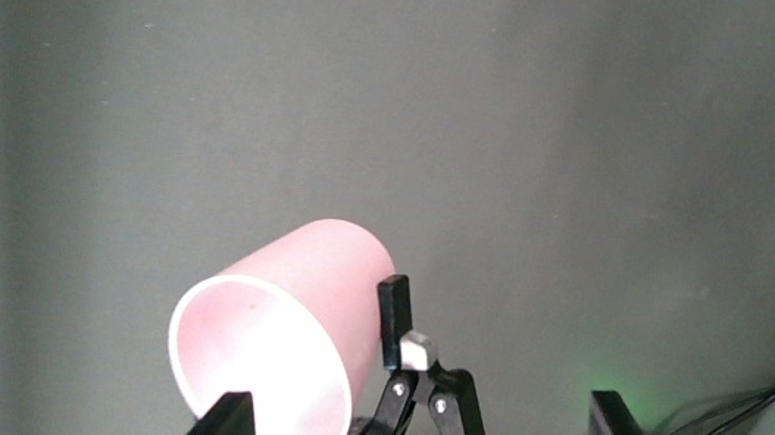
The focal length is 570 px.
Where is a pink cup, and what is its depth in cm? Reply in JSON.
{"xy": [284, 326], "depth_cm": 26.3}
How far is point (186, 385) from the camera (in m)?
0.23
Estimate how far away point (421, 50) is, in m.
0.59
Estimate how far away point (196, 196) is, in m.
0.65
